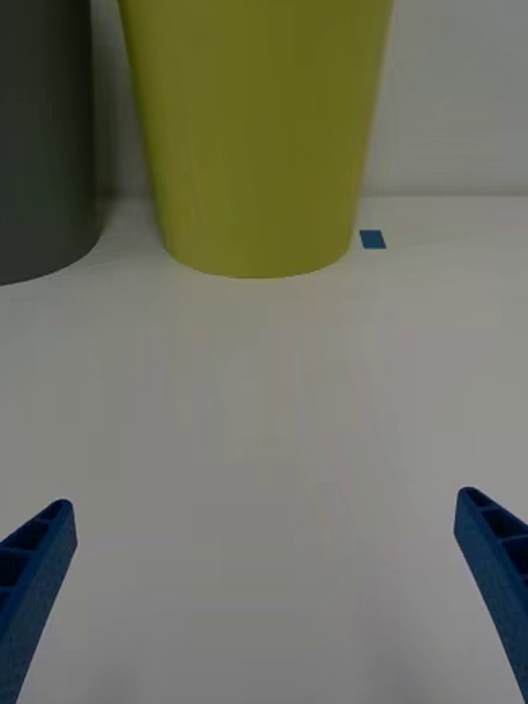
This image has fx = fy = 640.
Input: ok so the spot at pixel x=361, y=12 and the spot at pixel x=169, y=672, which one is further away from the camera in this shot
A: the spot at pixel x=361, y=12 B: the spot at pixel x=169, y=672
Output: A
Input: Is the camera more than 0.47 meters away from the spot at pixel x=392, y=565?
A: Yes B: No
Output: B
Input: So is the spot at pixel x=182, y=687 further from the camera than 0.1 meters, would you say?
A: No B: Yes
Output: B
